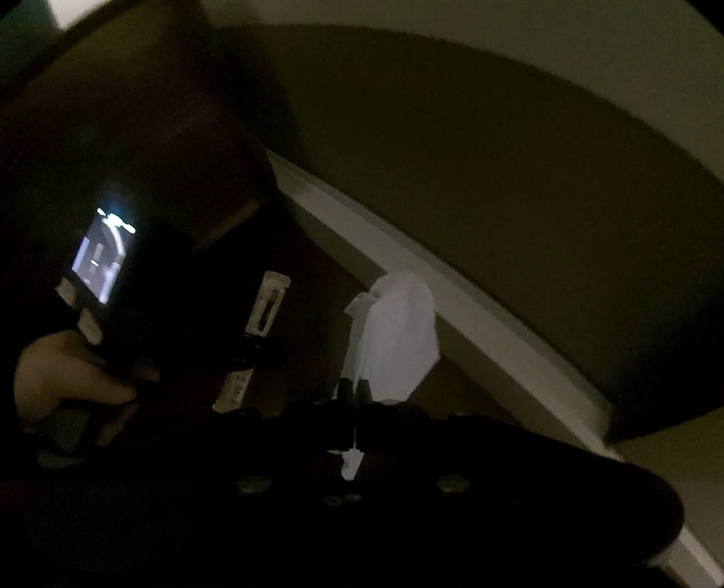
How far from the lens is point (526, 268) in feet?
0.821

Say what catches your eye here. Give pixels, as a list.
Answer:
- crumpled white tissue (396,337)

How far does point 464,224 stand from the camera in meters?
0.278

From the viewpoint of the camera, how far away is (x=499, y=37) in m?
0.125

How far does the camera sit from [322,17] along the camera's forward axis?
19.6 cm

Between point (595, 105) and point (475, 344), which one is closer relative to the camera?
point (595, 105)

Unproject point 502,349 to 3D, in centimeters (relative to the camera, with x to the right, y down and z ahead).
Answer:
(14.4, 4.0, 31.3)

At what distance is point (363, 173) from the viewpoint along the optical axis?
0.349 meters

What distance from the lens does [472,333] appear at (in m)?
0.327

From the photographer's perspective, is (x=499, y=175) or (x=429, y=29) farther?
(x=499, y=175)

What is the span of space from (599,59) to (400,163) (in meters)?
0.205

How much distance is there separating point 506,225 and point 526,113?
0.320 ft

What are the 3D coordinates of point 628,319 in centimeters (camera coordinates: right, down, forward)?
(18.9, 0.8, 18.3)

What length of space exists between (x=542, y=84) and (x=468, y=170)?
3.90 inches

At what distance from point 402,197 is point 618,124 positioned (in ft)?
0.750

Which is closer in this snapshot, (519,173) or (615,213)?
(615,213)

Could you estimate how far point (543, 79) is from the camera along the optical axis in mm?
126

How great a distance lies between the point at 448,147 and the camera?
22.3 cm
